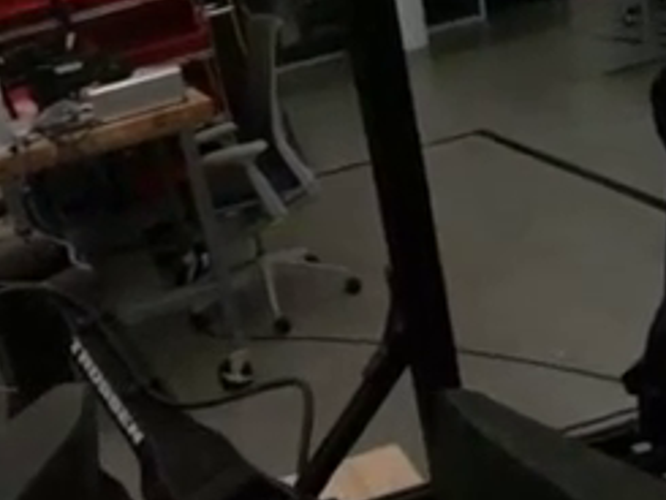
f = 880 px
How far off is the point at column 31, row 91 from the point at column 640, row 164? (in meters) Roughly 2.906 meters.
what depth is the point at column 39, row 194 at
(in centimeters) Roughly 292.1 centimeters from the viewpoint.
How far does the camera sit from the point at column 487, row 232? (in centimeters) Depth: 400.8 centimeters.
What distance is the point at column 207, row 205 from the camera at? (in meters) It's roughly 2.840 meters from the lens.
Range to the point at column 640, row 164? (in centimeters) The camera is 445.0 centimeters from the point at column 640, row 164.
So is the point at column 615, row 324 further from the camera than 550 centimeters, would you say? No.
